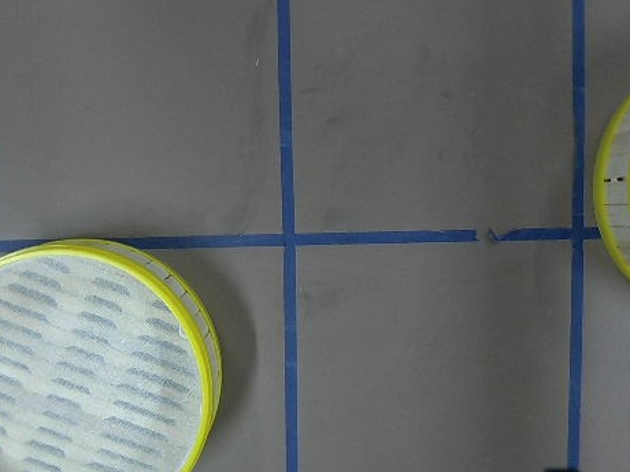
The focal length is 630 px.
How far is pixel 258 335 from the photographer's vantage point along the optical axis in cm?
51.8

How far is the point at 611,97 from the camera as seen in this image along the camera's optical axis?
521 millimetres

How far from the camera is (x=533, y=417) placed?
1.740 ft

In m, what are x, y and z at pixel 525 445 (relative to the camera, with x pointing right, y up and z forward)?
(0.177, -0.176, 0.531)

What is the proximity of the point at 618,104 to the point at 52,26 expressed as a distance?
45.9 centimetres

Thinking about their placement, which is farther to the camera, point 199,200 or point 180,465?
point 199,200

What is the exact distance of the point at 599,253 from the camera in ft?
1.730

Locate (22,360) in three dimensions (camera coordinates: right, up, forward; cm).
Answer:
(-22.7, -9.7, 48.4)

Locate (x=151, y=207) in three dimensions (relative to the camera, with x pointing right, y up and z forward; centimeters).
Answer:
(-13.2, 2.3, 51.0)

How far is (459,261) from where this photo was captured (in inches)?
20.53

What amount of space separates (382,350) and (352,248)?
8.9 centimetres

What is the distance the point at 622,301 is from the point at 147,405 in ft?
1.302

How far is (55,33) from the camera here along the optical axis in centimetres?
50.0

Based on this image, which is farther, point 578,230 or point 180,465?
point 578,230

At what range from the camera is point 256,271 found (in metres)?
0.515

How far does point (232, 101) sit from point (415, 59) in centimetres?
15.1

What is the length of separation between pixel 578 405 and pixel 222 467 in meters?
0.302

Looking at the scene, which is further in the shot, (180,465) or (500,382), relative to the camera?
(500,382)

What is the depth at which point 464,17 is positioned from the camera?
1.677ft

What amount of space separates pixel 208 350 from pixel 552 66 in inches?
13.95

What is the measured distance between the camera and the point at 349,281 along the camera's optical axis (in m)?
0.519
